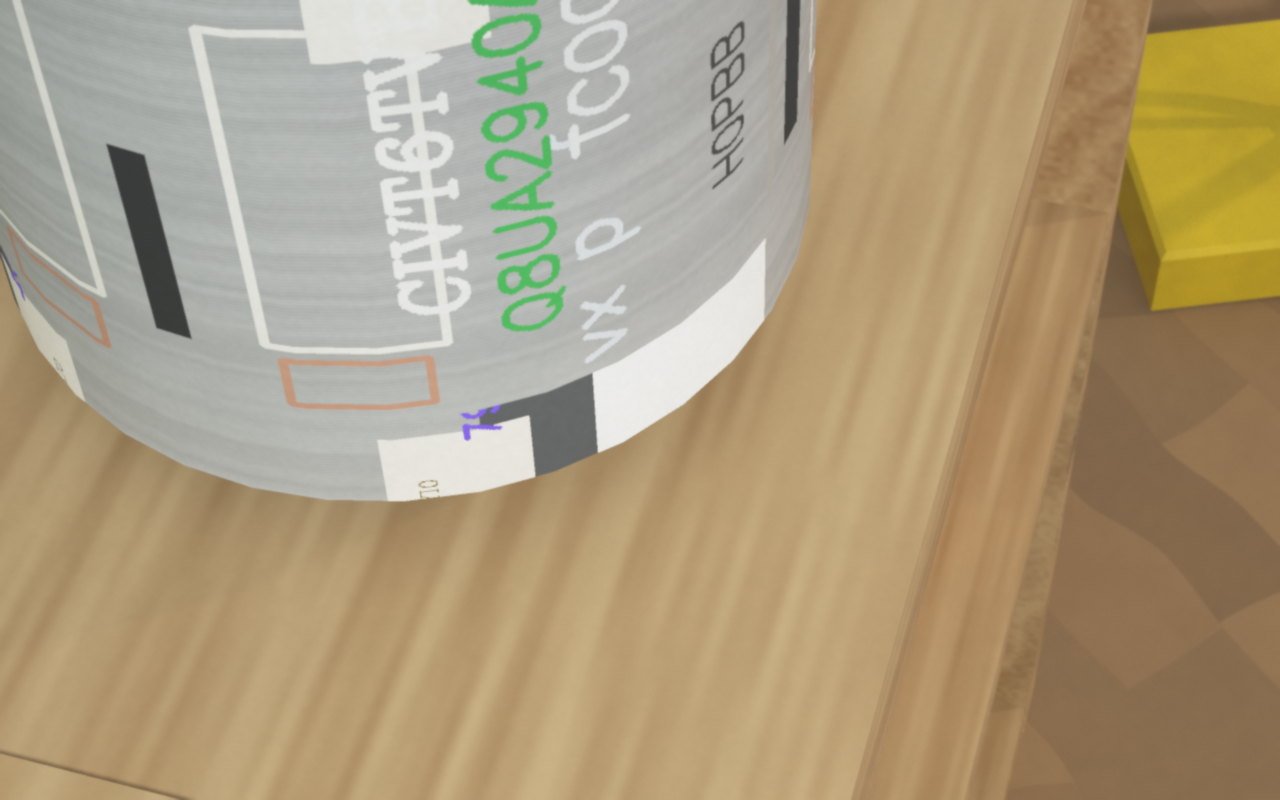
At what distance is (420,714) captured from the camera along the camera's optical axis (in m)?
0.243

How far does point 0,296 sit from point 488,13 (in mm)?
94

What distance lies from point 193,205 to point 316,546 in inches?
1.86

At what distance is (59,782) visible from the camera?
9.41 inches

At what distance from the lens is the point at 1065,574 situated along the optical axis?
74.7cm

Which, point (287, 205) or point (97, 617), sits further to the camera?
point (97, 617)

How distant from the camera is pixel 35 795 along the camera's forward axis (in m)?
0.238

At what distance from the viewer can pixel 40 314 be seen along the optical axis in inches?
10.01

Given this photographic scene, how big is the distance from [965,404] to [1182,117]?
574 millimetres

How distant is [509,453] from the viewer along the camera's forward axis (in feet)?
0.814

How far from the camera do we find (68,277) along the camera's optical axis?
24.0 centimetres

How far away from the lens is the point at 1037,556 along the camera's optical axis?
0.646 metres

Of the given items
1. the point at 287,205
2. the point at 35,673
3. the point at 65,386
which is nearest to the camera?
the point at 287,205

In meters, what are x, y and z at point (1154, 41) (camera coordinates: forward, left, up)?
(0.842, -0.168, 0.117)

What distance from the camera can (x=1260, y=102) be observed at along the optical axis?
82.4 centimetres

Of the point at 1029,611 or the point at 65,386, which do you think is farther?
the point at 1029,611

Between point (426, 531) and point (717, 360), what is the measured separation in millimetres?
34

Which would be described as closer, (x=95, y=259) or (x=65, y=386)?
(x=95, y=259)

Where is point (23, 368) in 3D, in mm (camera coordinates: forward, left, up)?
(270, 64, 3)

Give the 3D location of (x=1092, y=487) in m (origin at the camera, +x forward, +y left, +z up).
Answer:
(0.766, -0.134, -0.026)

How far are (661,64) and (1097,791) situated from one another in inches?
20.34

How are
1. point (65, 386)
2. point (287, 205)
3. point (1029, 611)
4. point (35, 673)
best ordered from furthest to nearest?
point (1029, 611), point (65, 386), point (35, 673), point (287, 205)

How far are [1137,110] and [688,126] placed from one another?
0.619 metres
